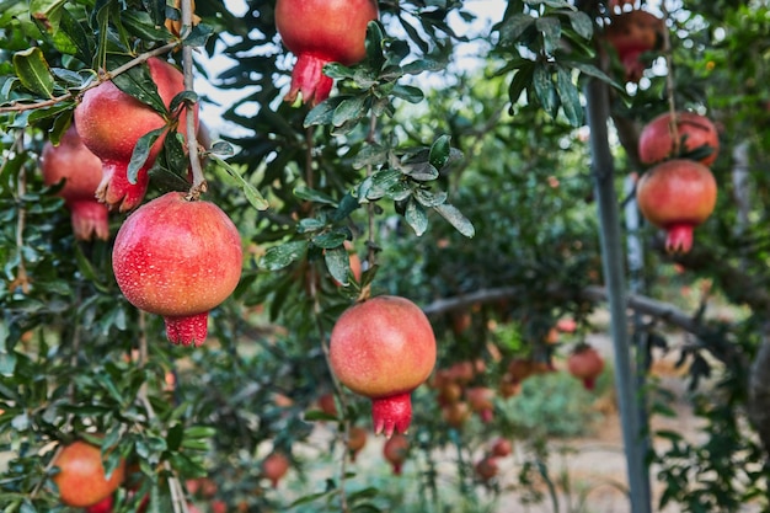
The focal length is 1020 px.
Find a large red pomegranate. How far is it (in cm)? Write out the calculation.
Pixel: (177, 262)
Edges: (169, 192), (190, 343)
Apparent span = sqrt((190 - 169)^2 + (343 - 192)^2) = 152 px
Real span: about 9.6 cm
Distance = focal length * real span / apparent span = 1020 * 9.6 / 152 = 64.4 cm
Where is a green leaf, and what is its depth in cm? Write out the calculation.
Pixel: (568, 96)
Edges: (559, 65), (578, 126)
Apparent span = sqrt((578 - 559)^2 + (126 - 65)^2) = 64 px
Real span: about 4.9 cm
Distance = focal length * real span / apparent span = 1020 * 4.9 / 64 = 78.1 cm
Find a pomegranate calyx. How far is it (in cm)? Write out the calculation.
Pixel: (310, 80)
Edges: (308, 103), (311, 55)
Apparent span = sqrt((311 - 308)^2 + (103 - 55)^2) = 48 px
Real span: about 3.6 cm
Distance = focal length * real span / apparent span = 1020 * 3.6 / 48 = 76.5 cm
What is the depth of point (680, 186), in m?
1.026
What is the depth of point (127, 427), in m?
0.907
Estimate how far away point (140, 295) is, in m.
0.636
